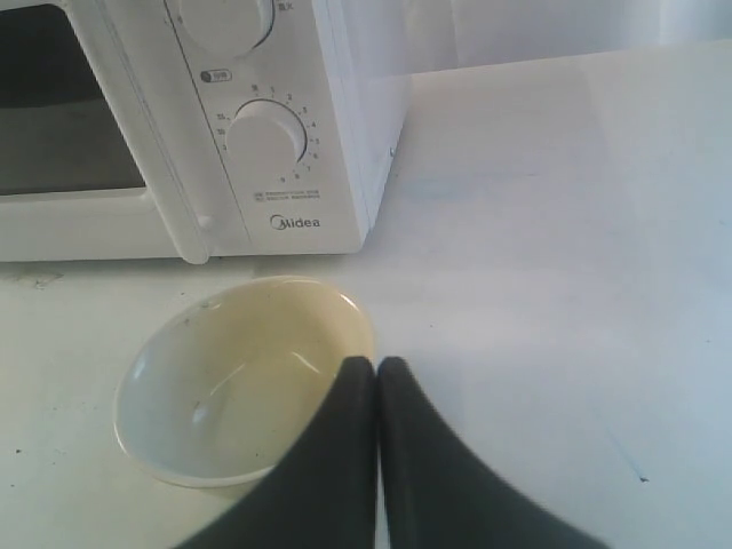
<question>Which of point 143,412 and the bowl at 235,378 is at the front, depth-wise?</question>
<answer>point 143,412</answer>
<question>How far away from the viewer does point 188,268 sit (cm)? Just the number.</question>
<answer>44.6</answer>
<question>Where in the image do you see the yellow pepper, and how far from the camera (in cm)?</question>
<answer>yellow pepper not found</answer>
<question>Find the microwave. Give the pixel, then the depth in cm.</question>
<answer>275,137, 34.2 centimetres</answer>
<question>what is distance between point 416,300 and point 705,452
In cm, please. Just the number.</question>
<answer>17.6</answer>
